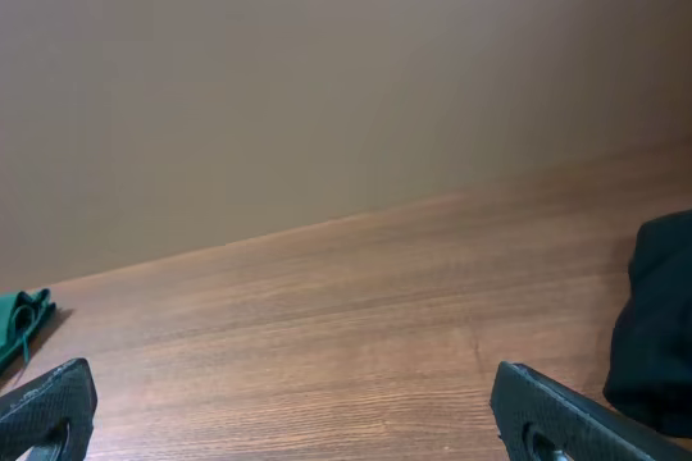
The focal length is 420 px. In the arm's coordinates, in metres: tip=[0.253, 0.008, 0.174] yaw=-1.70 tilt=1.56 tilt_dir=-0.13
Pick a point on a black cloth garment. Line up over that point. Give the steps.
Black cloth garment: at (661, 379)
Going straight down, the gripper lands: below the picture
Gap right in the picture ≈ 0.161 m
Gap up in the picture ≈ 0.101 m
Picture right, in the arm's axes = (cos(yaw), sin(yaw)) = (cos(-1.70), sin(-1.70)) = (-0.129, -0.992)
Picture up, in the arm's axes = (-sin(yaw), cos(yaw)) = (0.992, -0.129)
Move = gap right × picture right + gap up × picture up = 0.161 × (-0.129, -0.992) + 0.101 × (0.992, -0.129) = (0.079, -0.173) m
New position = tip + move = (0.253, 0.008) + (0.079, -0.173) = (0.332, -0.165) m
Distance to move = √(0.079² + (-0.173)²) = 0.190 m
Lined up before the move (within 0.02 m)? 0.190 ≥ 0.02, so no
